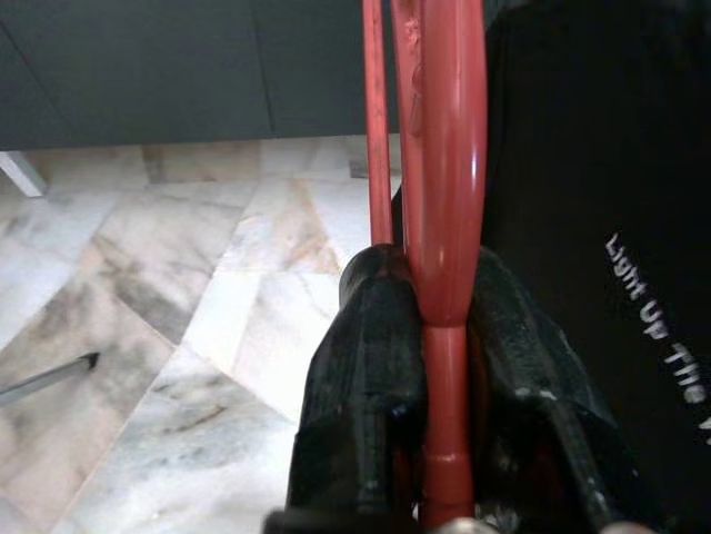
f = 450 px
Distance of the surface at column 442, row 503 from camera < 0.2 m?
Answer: Yes
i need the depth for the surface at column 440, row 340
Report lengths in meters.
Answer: Around 0.066 m
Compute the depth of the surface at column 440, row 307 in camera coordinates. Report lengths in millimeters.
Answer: Around 65 mm
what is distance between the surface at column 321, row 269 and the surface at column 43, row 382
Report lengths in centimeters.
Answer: Around 53.8 cm
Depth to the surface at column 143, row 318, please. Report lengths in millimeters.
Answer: Around 920 mm
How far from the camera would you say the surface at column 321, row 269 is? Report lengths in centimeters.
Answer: Around 98.4 cm
